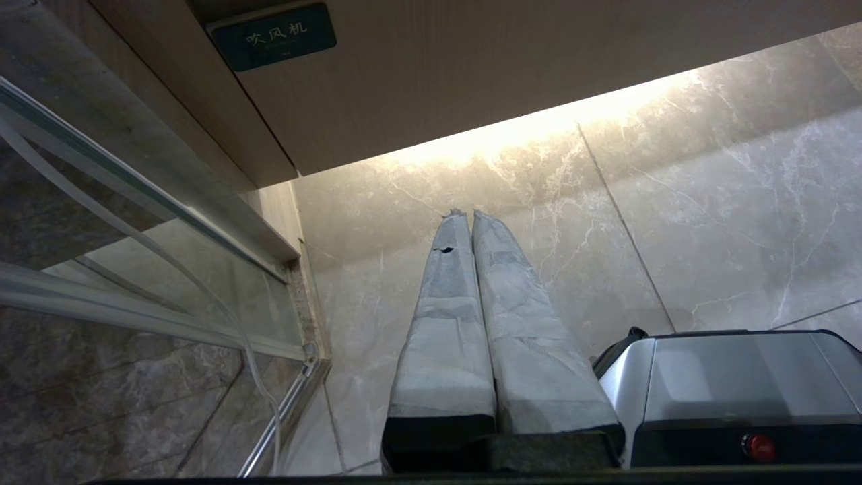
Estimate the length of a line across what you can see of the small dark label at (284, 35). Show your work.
Real span ~ 9.7 cm
Edge pixels: (221, 52), (330, 24)
Apparent span = sqrt((330 - 221)**2 + (52 - 24)**2) = 113 px
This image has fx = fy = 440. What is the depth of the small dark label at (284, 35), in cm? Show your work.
Depth = focal length * real span / apparent span = 440 * 9.7 / 113 = 37.8 cm
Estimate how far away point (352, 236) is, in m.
0.812
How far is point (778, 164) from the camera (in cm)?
82.8
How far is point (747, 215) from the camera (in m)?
0.798
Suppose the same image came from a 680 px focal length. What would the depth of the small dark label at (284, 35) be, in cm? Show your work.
Depth = focal length * real span / apparent span = 680 * 9.7 / 113 = 58.4 cm
